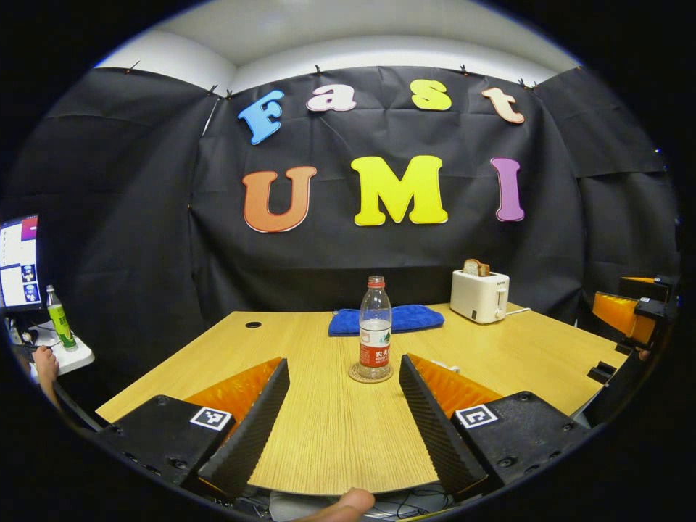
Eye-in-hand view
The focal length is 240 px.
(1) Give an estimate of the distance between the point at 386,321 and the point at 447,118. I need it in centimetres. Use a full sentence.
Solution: distance from the point at 386,321 to the point at 447,118 is roughly 96 cm
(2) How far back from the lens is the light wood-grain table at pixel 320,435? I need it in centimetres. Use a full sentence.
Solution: From the lens, the light wood-grain table at pixel 320,435 is about 23 cm away.
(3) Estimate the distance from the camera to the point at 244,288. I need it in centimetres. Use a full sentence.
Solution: The point at 244,288 appears at a camera distance of 84 cm.
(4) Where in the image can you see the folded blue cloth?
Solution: 410,318
